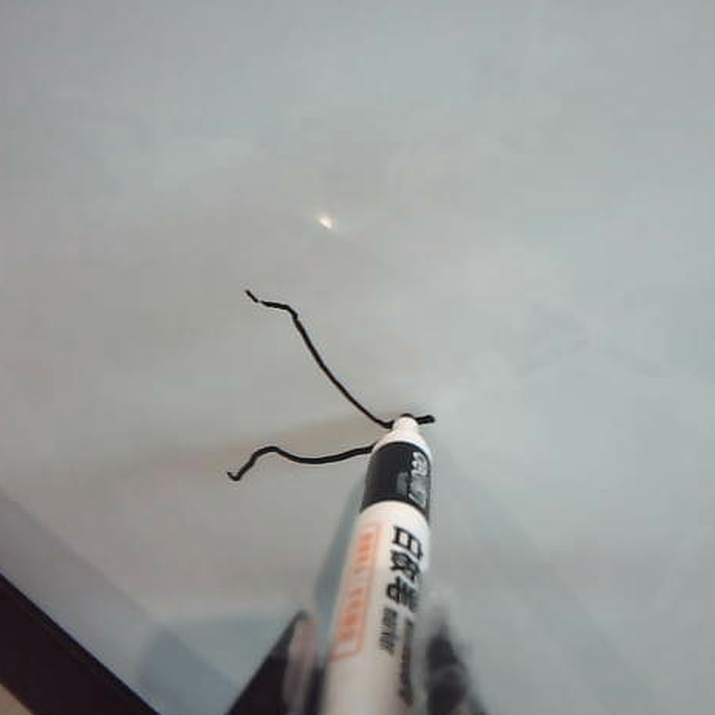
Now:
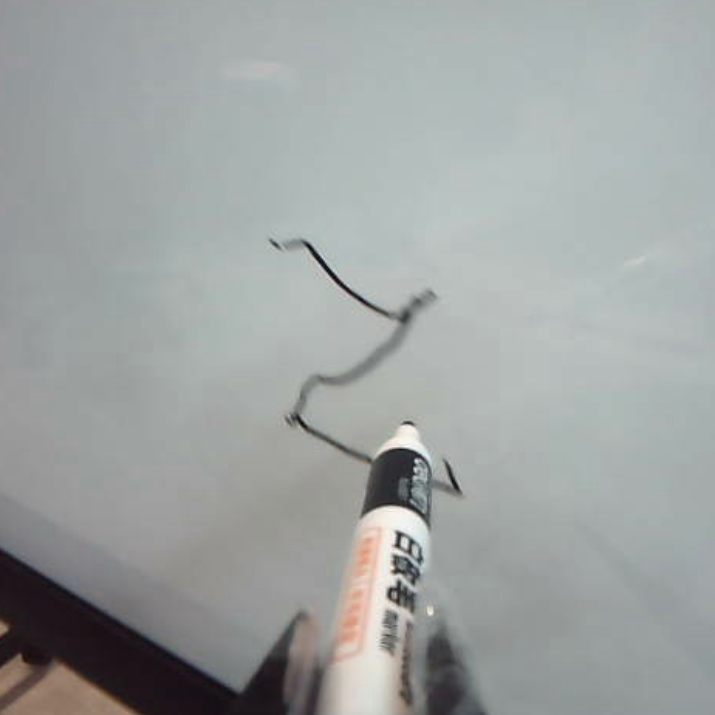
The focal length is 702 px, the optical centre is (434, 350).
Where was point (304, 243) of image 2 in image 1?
[287, 309]
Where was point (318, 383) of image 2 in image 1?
[272, 451]
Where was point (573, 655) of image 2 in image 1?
out of view
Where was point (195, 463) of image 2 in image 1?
[111, 472]
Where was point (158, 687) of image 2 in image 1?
[35, 662]
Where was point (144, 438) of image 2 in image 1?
[54, 427]
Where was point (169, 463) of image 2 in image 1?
[80, 461]
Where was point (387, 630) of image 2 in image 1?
moved
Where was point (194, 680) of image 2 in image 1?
[75, 660]
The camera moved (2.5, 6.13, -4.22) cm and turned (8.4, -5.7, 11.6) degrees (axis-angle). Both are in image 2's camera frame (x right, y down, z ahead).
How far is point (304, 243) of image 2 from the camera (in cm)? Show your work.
Same point in image 1: (287, 309)
Lens distortion: small
Without the rotation = (287, 309) rotated by (-8.4, 5.7, -11.6) degrees = (363, 434)
Parallax in y = 434 - 243 = 191 px
Pixels from centre = 434 - 350 = 84 px
Depth = (focal length * move down - pixels from centre * move ahead) / parallax = (702 * 6.13 - 84 * (-4.22)) / 191 = (4303.26 - (-354.48)) / 191 = 4657.74 / 191 = 24.4 cm
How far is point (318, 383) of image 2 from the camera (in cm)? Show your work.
Same point in image 1: (272, 451)
Lens distortion: small
Without the rotation = (272, 451) rotated by (-8.4, 5.7, -11.6) degrees = (374, 580)
Parallax in y = 580 - 383 = 197 px
Pixels from centre = 580 - 350 = 230 px
Depth = (focal length * move down - pixels from centre * move ahead) / parallax = (702 * 6.13 - 230 * (-4.22)) / 197 = (4303.26 - (-970.6)) / 197 = 5273.86 / 197 = 26.8 cm
